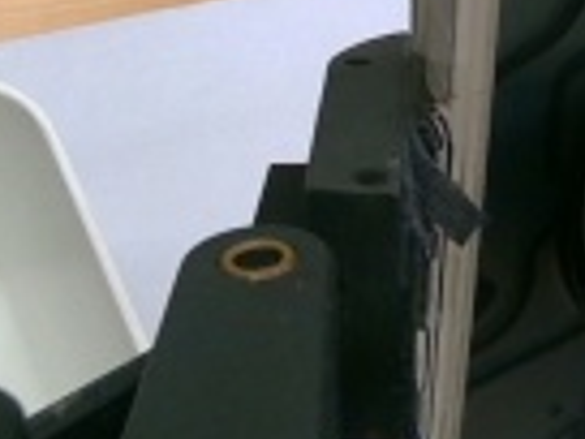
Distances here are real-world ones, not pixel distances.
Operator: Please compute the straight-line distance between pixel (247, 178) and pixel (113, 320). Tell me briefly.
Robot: About 14.7 cm.
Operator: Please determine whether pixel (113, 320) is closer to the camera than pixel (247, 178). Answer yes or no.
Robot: Yes
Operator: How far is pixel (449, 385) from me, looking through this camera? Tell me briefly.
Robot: 9.1 cm from the camera.
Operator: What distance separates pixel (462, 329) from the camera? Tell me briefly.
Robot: 8.8 cm or so.
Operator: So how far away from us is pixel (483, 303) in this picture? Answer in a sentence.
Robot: The camera is 8.8 cm from pixel (483, 303).
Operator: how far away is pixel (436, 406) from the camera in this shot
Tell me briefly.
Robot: Estimated at 9.2 cm.
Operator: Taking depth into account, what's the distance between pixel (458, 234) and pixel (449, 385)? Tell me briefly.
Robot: approx 1.6 cm
